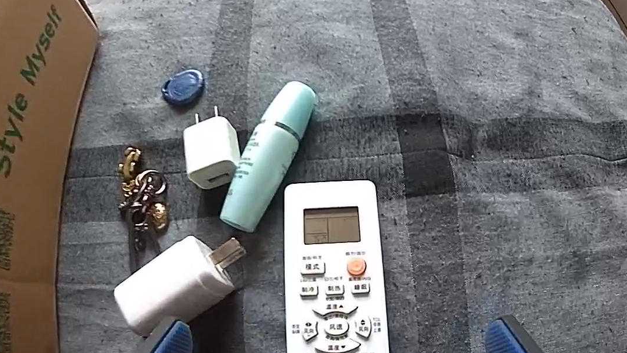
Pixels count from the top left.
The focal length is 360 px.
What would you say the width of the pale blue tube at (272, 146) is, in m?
0.025 metres.
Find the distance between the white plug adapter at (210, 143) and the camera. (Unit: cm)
18.0 centimetres.
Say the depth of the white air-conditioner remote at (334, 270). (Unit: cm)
17.0 centimetres.
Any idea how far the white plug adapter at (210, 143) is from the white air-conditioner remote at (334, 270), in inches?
3.7 inches.
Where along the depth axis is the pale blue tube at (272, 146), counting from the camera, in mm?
182 millimetres.
